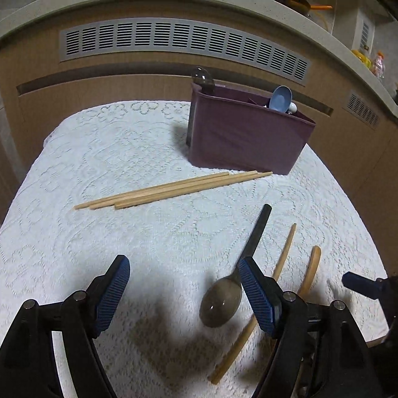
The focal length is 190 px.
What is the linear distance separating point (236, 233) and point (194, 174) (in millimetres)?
103

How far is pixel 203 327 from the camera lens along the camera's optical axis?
0.431ft

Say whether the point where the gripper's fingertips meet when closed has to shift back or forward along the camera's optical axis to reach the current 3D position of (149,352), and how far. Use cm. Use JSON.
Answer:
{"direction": "back", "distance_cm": 2.0}

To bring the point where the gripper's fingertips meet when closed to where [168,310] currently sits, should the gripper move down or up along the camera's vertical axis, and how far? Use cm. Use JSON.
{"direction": "down", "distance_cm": 5.3}

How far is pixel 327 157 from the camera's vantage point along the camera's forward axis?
0.591m

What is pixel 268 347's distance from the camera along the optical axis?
0.404 feet

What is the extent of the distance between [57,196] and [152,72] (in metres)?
0.320

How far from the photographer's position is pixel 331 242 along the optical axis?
220 millimetres

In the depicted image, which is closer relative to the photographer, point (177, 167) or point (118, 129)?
point (177, 167)

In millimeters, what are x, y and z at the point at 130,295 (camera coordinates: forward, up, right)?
(138, -82, -57)

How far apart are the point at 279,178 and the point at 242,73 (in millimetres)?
267

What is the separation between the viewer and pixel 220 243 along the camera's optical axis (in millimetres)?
192

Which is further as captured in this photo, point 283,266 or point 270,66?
point 270,66

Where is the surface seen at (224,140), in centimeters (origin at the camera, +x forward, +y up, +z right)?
(24.1, 7.7, 3.4)

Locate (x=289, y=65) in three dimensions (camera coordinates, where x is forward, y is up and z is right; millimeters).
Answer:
(340, 330, 231)

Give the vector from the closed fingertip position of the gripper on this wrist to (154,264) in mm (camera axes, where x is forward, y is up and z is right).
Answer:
(34, -20, -29)

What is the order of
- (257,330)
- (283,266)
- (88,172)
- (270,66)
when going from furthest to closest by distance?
(270,66)
(88,172)
(283,266)
(257,330)

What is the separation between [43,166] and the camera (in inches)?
8.49

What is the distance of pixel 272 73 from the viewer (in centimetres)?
35.8

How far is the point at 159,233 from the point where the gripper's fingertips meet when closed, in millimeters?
64

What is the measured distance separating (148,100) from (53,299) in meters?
0.400

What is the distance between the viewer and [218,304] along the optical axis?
0.479 feet

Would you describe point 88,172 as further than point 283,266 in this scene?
Yes

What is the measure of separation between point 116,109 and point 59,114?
0.161 m

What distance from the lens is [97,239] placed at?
0.166 meters

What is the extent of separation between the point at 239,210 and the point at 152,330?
0.164 metres

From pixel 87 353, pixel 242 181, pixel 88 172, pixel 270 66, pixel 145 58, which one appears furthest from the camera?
pixel 270 66
